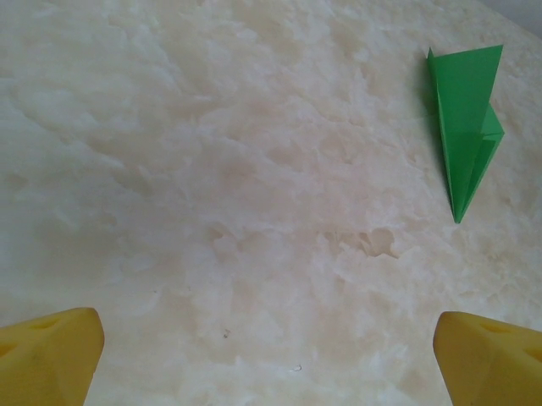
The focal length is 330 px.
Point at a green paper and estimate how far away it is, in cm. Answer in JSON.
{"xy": [463, 75], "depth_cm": 36.2}
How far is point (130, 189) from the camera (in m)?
0.218
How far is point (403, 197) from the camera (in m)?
0.322
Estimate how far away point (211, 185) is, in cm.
24.2
